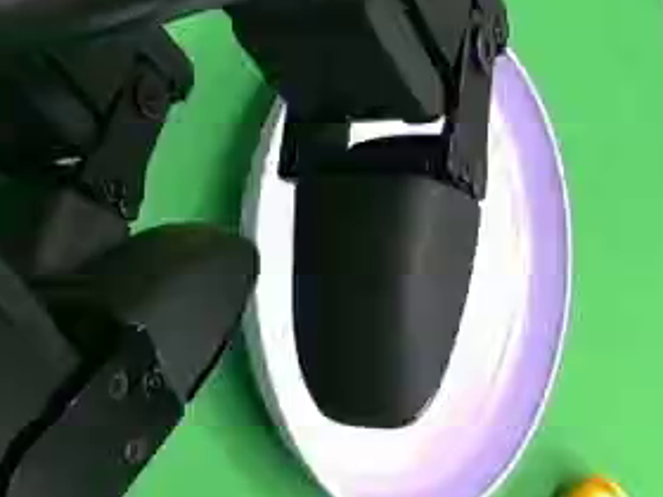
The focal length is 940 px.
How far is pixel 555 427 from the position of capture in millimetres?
469

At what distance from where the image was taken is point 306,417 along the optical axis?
31.9 centimetres

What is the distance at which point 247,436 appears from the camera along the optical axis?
305 millimetres

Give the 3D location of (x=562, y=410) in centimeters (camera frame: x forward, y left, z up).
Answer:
(47.4, -11.7, -8.2)

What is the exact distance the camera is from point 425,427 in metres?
0.375

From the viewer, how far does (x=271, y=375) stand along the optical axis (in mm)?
283

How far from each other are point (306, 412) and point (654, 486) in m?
0.331

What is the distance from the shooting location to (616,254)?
533 mm

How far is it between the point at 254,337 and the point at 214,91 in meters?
0.079

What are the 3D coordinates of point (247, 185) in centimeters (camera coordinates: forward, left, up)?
(29.8, 2.6, 2.0)

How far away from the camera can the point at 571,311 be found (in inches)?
19.15

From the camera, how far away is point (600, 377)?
51.0 centimetres

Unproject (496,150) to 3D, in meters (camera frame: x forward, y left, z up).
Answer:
(0.416, -0.074, 0.044)

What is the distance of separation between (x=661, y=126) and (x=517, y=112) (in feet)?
0.736

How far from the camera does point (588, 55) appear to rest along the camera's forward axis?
20.24 inches
